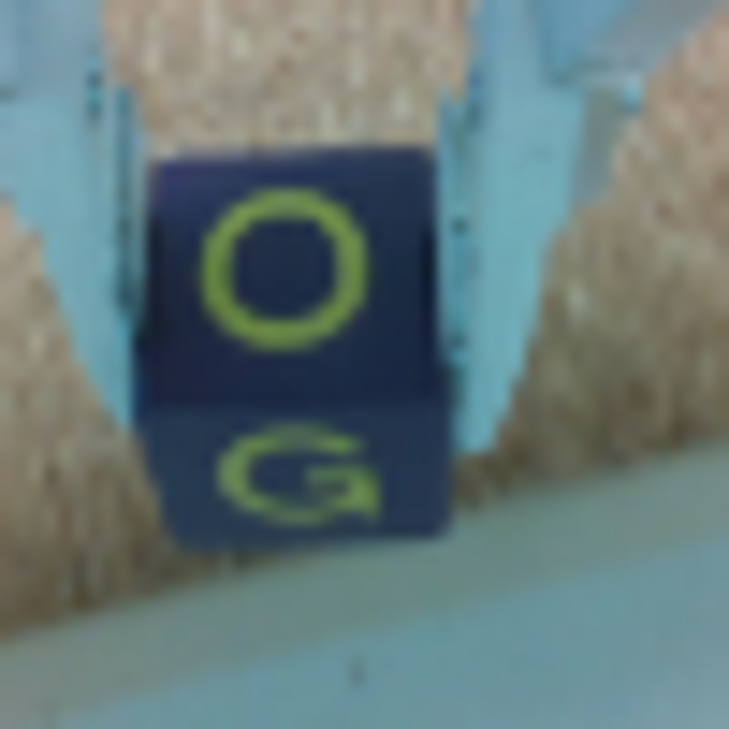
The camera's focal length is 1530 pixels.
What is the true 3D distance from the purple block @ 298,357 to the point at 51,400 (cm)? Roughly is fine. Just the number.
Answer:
7
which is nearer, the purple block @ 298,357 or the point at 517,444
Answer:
purple block @ 298,357
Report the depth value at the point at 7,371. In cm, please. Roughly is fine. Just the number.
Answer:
24
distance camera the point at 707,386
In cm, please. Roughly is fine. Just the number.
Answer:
23
